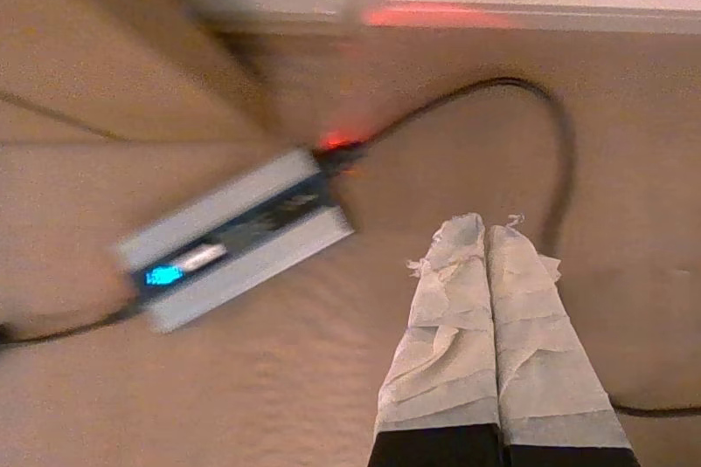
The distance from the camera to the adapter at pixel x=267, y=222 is 0.554 metres.
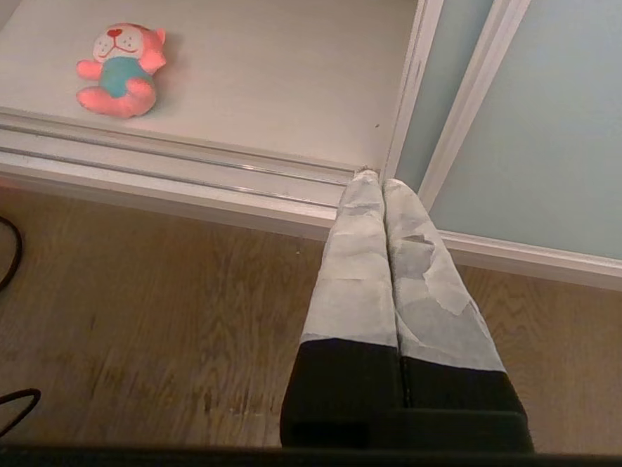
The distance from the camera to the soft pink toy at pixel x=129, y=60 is 0.698 metres.
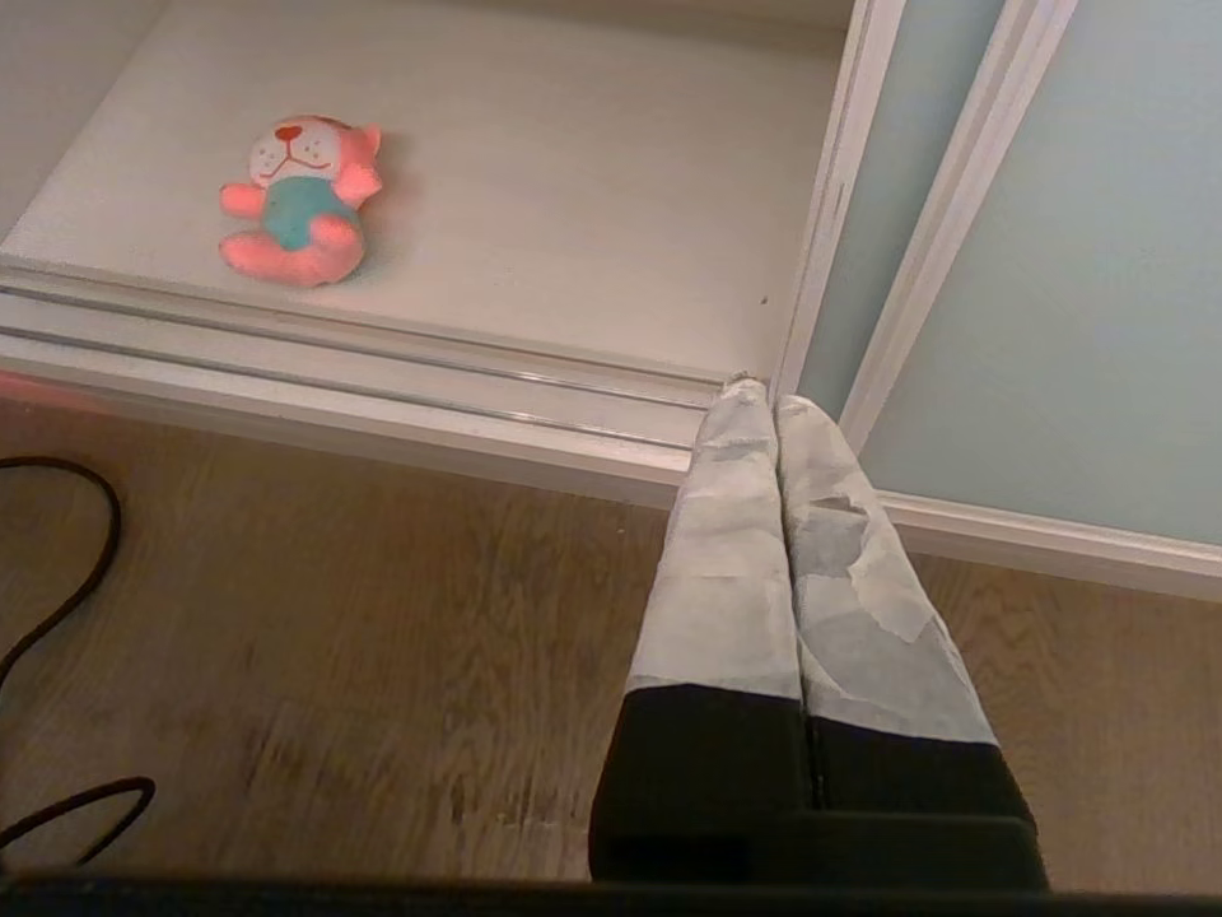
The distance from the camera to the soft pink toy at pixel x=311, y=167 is 0.701 metres.
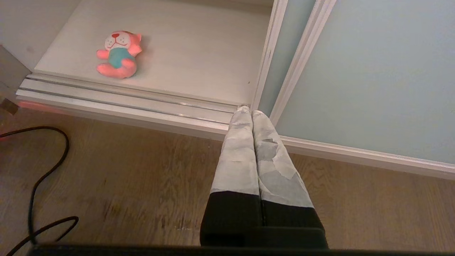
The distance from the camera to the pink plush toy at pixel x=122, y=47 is 0.698 metres.
